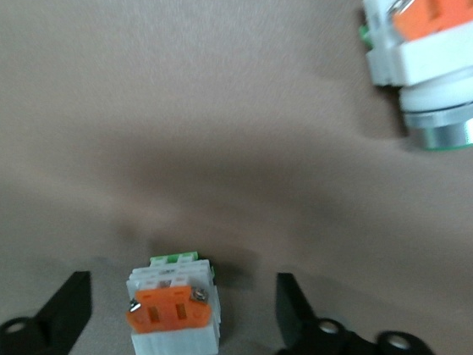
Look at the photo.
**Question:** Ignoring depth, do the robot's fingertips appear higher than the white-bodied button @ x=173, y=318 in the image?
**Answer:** Yes.

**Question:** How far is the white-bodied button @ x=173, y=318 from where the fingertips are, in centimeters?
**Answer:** 2.8 centimeters.

